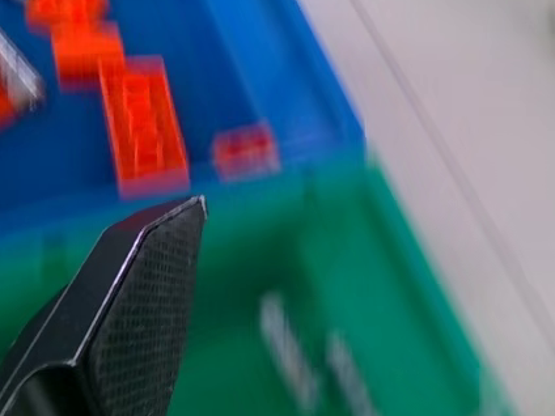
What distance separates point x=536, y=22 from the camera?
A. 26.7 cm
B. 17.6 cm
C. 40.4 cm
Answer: C. 40.4 cm
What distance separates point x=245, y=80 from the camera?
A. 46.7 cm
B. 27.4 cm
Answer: B. 27.4 cm
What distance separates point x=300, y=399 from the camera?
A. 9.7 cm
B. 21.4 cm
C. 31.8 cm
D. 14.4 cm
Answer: B. 21.4 cm
